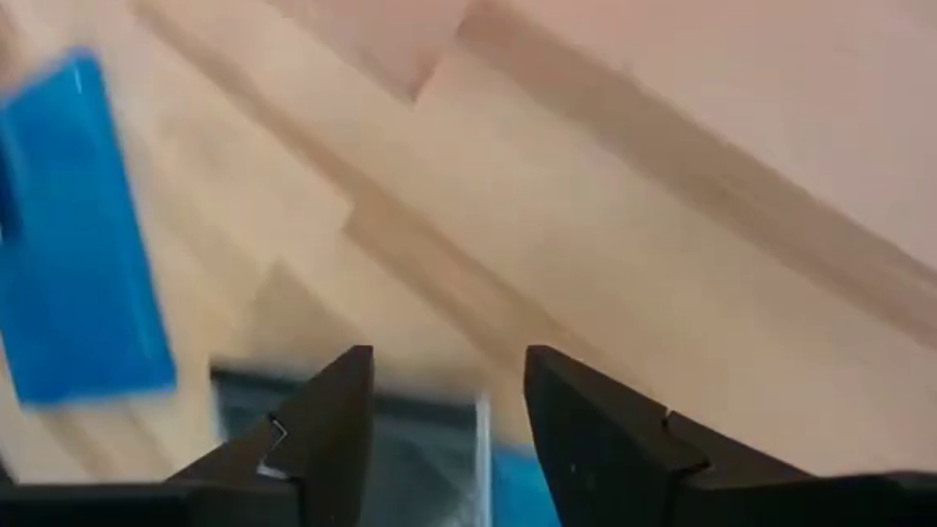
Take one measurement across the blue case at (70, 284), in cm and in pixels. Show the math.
Real span ~ 16.7 cm
Edge pixels: (22, 91), (99, 397)
Span in pixels = sqrt((99 - 22)**2 + (397 - 91)**2) = 316 px
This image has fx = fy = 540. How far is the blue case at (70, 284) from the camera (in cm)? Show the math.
Depth = focal length * real span / span in pixels = 540 * 16.7 / 316 = 28.5 cm
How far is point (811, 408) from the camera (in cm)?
15.0
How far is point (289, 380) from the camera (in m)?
0.231
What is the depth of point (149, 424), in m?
0.285
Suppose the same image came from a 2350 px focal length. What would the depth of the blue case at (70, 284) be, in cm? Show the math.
Depth = focal length * real span / span in pixels = 2350 * 16.7 / 316 = 124.2 cm
